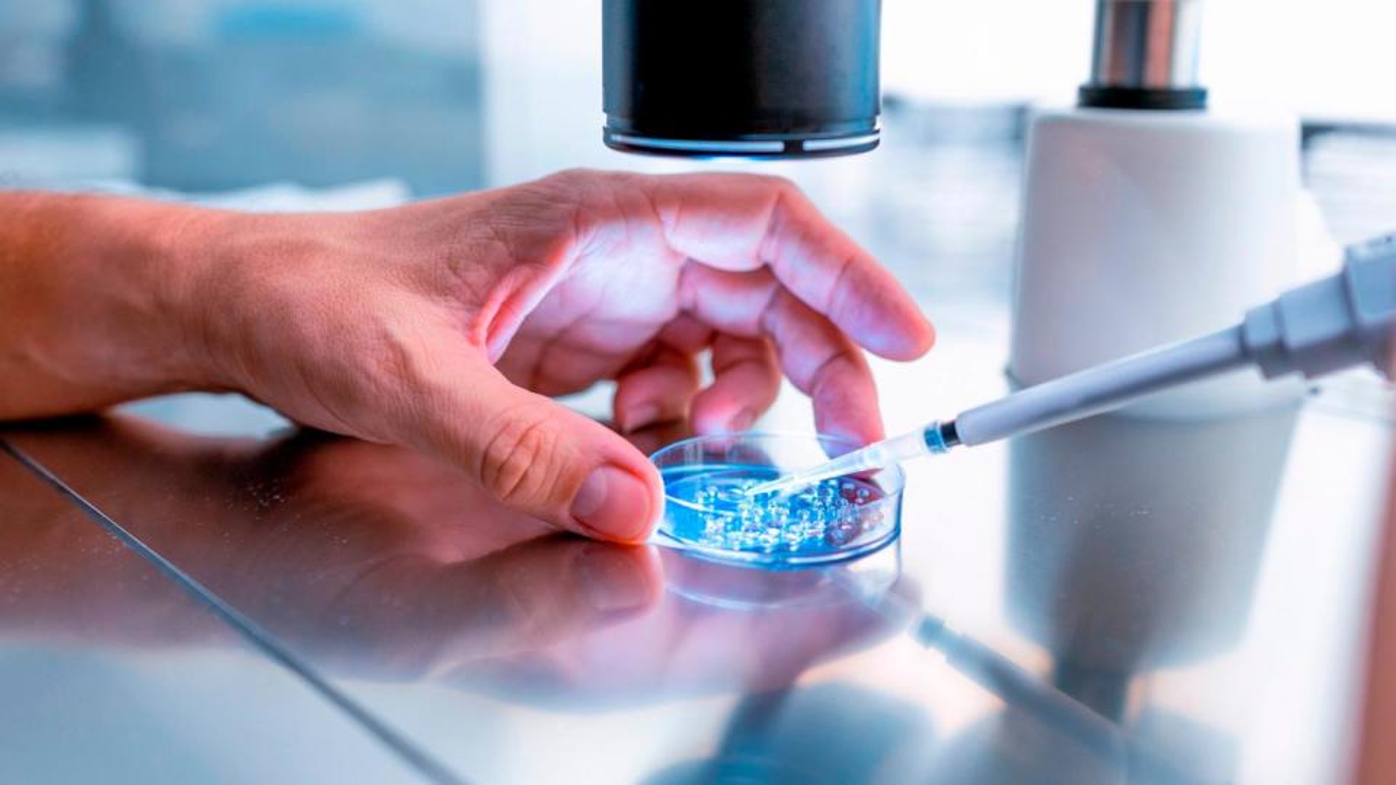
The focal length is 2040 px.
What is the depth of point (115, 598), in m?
0.435
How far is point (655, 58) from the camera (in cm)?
40.8
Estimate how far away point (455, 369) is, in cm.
46.2
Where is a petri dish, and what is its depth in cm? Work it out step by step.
Position in the image: (772, 516)
Endpoints: (665, 490), (900, 513)
Apparent size = √((900 - 665)² + (513 - 490)²) = 236 px
True size ≈ 5.5 cm
Distance from the camera = focal length × true size / apparent size = 2040 × 5.5 / 236 = 47.5 cm
